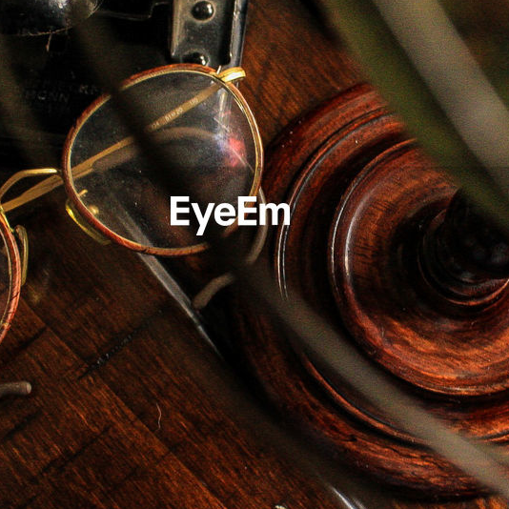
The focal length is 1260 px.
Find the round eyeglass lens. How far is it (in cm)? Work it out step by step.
Position in the image: (183, 140)
Edge pixels: (83, 207), (246, 109)
Span in the image = √((246 − 83)² + (207 − 109)²) = 190 px
Actual span ≈ 4.9 cm
Depth = focal length × actual span ÷ span in the image = 1260 × 4.9 ÷ 190 = 32.5 cm
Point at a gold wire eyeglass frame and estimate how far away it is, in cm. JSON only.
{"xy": [20, 232], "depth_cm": 33.1}
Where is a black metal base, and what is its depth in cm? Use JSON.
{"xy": [42, 66], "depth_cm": 32.9}
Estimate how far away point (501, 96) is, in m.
0.176
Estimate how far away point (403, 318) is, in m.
0.320
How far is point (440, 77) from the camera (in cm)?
17.0
